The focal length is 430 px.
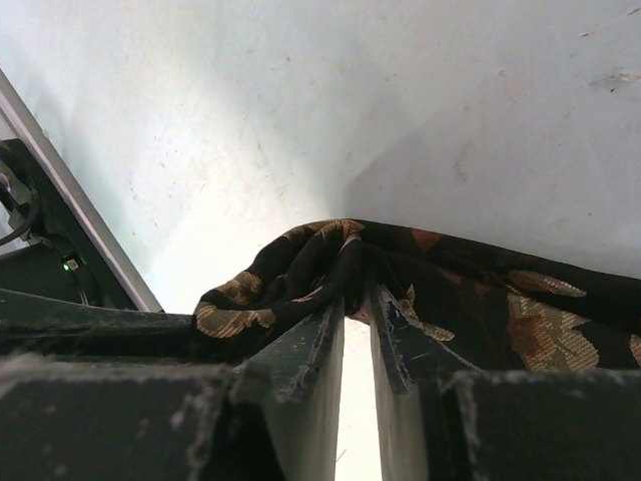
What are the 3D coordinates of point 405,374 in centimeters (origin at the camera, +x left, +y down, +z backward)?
(-1.4, 2.3, -7.2)

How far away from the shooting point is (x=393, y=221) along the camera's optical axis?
145 millimetres

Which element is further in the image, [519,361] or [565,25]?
[519,361]

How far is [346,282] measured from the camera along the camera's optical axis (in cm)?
13.3

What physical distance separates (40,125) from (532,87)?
29.3cm

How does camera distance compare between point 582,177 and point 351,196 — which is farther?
point 351,196

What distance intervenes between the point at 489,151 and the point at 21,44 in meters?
0.278

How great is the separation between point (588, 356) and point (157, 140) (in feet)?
0.647

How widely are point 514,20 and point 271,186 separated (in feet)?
0.343

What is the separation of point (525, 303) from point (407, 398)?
0.255 ft

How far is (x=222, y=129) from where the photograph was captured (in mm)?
182

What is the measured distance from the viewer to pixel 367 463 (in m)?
0.200

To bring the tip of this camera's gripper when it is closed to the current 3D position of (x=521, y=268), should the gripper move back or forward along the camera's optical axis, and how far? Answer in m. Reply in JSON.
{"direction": "back", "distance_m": 0.030}

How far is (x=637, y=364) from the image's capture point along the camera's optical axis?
100mm

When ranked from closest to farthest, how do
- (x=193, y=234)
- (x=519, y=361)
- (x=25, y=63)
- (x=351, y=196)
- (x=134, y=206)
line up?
(x=519, y=361), (x=351, y=196), (x=193, y=234), (x=134, y=206), (x=25, y=63)

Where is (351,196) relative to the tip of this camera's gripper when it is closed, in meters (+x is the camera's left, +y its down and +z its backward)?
(0.001, -0.033, -0.004)

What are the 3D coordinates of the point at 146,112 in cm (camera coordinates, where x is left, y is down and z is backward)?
(8.2, -6.0, -21.1)

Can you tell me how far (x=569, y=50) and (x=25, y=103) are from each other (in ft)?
1.022

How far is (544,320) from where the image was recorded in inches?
4.47

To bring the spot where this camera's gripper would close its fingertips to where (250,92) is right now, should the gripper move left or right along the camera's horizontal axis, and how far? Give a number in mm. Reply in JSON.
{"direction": "left", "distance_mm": 38}

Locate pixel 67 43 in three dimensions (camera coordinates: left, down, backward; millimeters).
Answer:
(129, -101, -232)

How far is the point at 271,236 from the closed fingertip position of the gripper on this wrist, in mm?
53

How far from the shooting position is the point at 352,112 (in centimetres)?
14.1

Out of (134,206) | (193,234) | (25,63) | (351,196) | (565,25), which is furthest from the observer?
(25,63)

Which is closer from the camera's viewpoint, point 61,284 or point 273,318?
point 273,318

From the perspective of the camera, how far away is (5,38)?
10.70 inches

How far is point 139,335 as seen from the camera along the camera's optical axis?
0.101 meters
